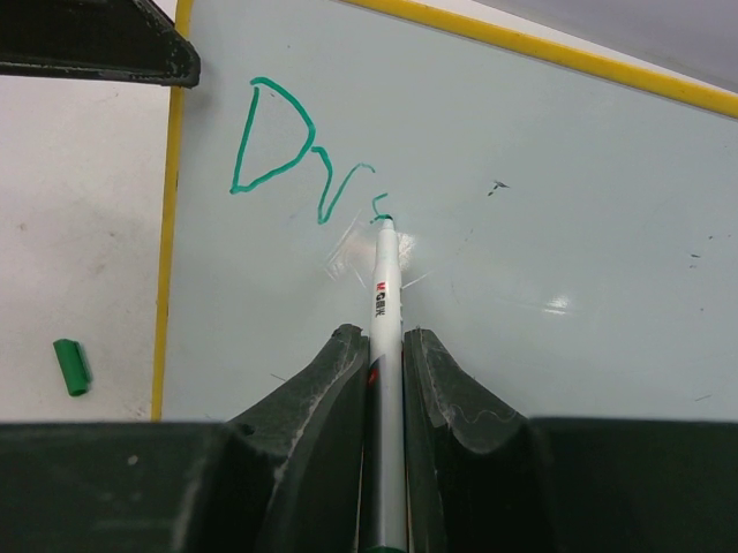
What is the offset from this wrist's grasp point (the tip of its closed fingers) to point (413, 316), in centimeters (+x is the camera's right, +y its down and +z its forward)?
(1.4, -0.1, 6.1)

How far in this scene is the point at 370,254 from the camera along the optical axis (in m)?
0.208

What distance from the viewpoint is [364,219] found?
0.204 meters

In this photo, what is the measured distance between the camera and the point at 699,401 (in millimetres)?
182

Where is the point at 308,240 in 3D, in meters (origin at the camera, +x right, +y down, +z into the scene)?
(-0.026, -0.016, 0.216)

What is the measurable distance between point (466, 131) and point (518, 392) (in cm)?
10.8

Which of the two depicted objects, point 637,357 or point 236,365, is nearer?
point 637,357

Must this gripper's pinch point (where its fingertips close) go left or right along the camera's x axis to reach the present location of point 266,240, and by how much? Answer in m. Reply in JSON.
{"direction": "left", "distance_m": 0.049}

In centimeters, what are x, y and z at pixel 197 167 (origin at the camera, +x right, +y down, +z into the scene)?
(-7.4, -4.7, 22.1)

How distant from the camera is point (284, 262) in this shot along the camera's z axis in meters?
0.223

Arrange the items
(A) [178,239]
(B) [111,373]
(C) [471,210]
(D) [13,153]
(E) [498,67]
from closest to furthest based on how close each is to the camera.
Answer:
1. (E) [498,67]
2. (C) [471,210]
3. (A) [178,239]
4. (B) [111,373]
5. (D) [13,153]

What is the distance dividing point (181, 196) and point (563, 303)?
17.0cm

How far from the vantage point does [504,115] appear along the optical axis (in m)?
0.172

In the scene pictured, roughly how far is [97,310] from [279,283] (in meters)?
0.221

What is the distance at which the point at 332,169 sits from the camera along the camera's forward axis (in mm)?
201

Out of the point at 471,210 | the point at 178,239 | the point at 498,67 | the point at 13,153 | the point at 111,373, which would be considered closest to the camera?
the point at 498,67

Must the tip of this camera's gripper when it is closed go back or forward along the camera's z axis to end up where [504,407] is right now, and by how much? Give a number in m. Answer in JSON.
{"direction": "back", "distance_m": 0.066}

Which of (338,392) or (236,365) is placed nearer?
(338,392)

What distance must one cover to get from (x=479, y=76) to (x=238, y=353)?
0.168m

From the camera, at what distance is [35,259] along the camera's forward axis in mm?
398

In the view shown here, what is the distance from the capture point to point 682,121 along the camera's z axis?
6.05 inches

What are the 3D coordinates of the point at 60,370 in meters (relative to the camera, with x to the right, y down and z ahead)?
(-0.214, 0.065, 0.356)

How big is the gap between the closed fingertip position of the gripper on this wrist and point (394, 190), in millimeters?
69

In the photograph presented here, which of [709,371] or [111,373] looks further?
[111,373]

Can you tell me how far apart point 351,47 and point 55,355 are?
0.311 metres

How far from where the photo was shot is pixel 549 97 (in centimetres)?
16.5

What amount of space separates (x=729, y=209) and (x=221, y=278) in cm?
20.5
